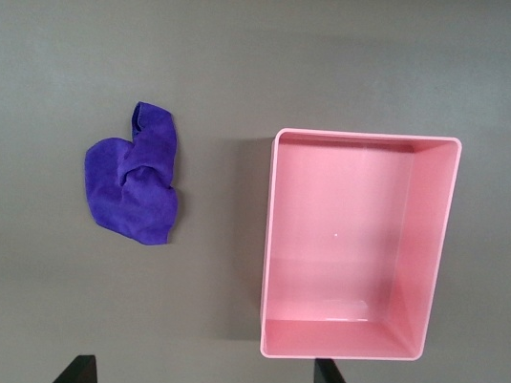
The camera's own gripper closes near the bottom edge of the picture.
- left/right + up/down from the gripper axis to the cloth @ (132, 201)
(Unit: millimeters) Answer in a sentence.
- Move the gripper 133 millimeters to the left and 59 millimeters up.
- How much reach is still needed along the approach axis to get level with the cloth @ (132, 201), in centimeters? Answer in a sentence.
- In the gripper's forward direction, the gap from the tips to the cloth @ (132, 201) measures 38.5 centimeters.
